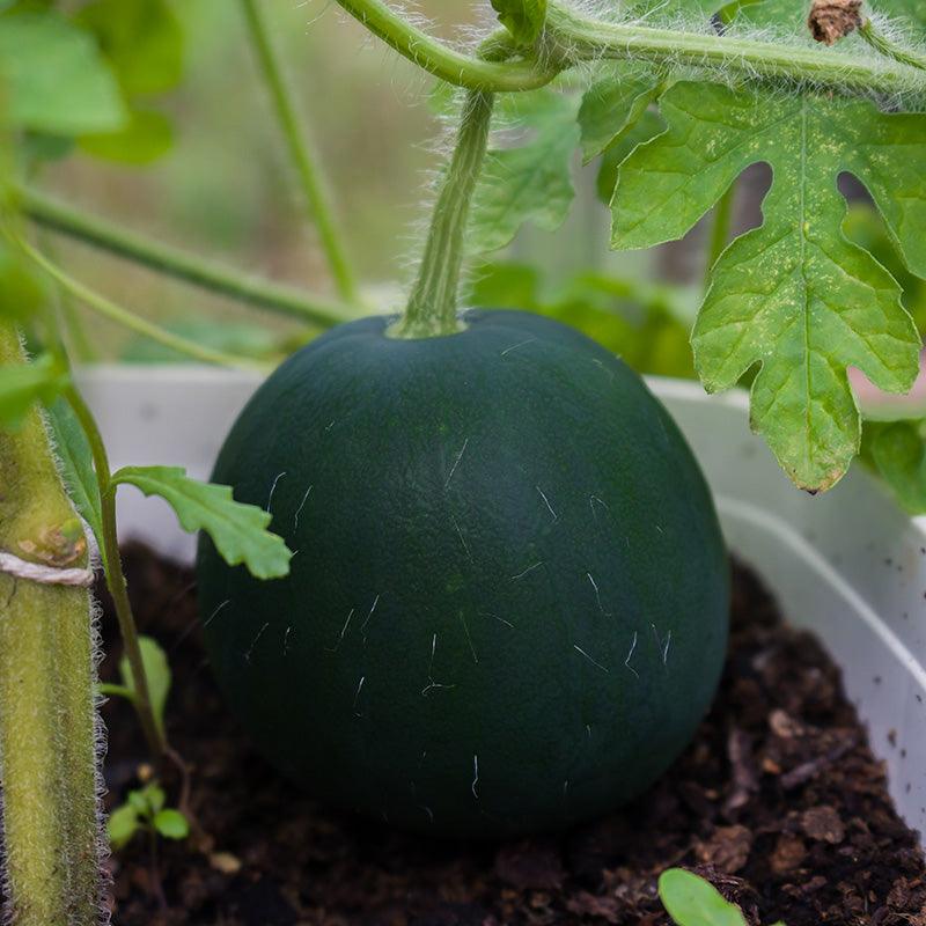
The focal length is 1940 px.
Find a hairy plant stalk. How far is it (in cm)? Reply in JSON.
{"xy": [178, 261], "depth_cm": 58.9}
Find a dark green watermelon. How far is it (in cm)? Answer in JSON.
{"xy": [471, 579], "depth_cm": 38.7}
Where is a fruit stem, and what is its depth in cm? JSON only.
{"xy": [449, 229], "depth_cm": 41.3}
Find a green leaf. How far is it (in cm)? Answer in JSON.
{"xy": [214, 517], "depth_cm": 34.4}
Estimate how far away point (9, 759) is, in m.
0.36
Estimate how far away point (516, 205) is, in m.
0.46
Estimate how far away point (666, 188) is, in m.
0.39
